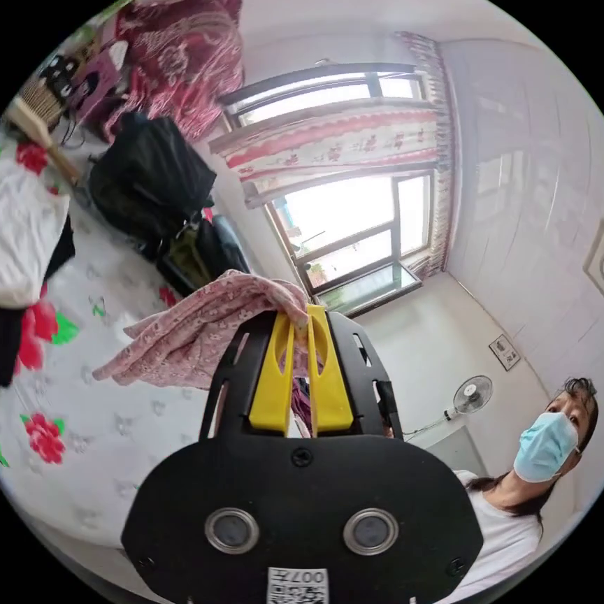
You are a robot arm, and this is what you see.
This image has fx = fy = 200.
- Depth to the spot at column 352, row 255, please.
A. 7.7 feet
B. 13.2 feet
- A
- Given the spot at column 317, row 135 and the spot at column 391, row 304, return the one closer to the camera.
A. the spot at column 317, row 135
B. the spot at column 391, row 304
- A
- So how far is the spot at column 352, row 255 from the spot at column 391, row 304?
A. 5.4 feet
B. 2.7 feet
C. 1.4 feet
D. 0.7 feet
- B
